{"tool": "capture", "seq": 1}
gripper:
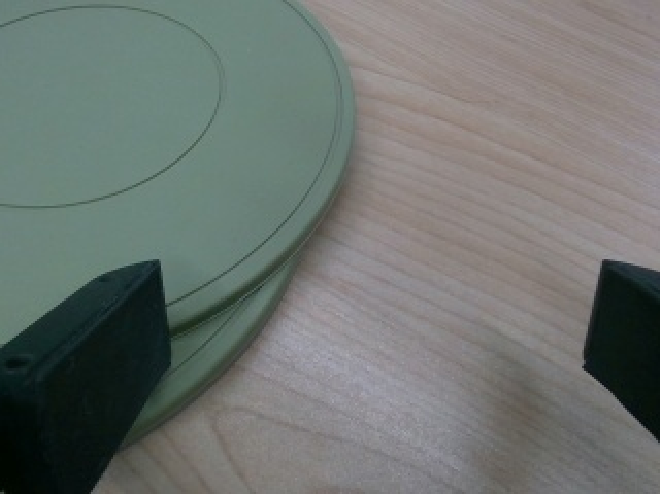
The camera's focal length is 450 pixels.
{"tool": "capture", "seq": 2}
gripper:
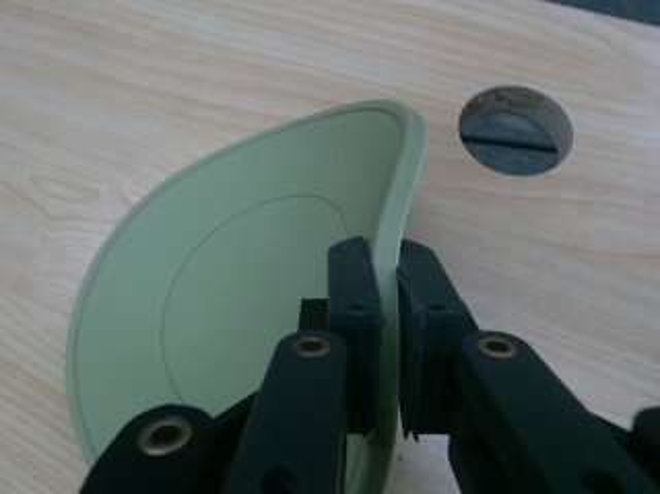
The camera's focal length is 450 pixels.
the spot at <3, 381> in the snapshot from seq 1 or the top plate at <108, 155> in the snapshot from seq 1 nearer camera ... The spot at <3, 381> in the snapshot from seq 1.
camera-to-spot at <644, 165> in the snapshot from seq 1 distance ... 15 centimeters.
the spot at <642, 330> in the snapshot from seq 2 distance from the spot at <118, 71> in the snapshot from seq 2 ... 26 centimeters.
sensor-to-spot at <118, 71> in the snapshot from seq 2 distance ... 23 centimeters.
